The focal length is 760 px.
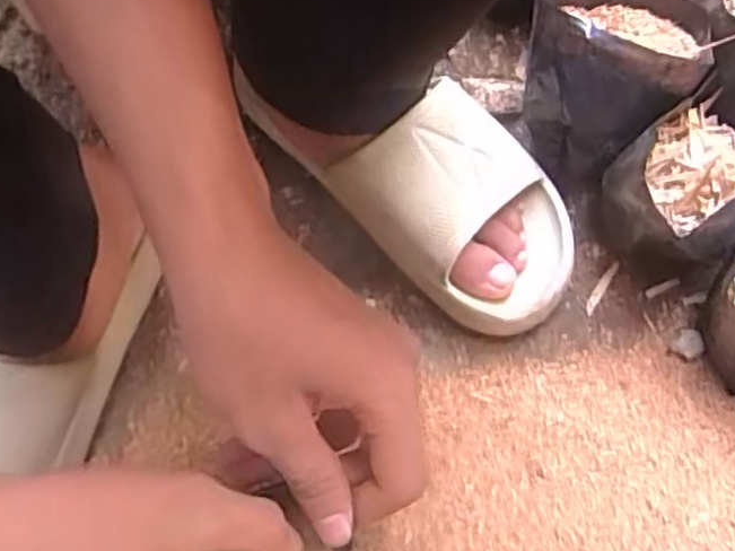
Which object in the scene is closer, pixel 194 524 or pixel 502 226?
pixel 194 524

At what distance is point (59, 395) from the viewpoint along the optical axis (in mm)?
428

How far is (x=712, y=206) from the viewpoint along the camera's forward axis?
1.311 feet

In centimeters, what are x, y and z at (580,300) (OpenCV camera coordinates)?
(13.9, 1.7, 47.6)

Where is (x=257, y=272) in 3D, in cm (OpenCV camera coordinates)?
(-3.7, -0.1, 27.7)

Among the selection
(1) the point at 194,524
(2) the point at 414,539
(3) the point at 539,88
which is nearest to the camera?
(1) the point at 194,524

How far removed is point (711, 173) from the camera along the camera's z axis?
39.7 cm

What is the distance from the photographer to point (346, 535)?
299 mm

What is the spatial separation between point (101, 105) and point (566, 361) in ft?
0.988

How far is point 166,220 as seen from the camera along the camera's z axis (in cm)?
27.8

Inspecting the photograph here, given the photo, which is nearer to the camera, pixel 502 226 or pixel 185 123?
pixel 185 123

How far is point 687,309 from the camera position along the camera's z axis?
0.469 m

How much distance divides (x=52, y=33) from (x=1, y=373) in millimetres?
199

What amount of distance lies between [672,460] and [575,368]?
0.081 meters

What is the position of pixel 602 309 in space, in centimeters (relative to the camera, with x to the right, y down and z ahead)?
(15.2, 2.2, 47.2)

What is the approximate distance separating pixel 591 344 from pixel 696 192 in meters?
0.117

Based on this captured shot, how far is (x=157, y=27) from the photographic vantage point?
0.886 ft

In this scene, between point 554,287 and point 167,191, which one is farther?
point 554,287

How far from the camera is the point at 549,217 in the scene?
0.463 m

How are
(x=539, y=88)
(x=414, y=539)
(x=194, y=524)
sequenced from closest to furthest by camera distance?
(x=194, y=524) < (x=414, y=539) < (x=539, y=88)

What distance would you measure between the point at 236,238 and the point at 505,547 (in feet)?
0.682

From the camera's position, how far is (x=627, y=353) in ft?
1.501

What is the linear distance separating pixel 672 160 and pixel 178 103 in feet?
0.899
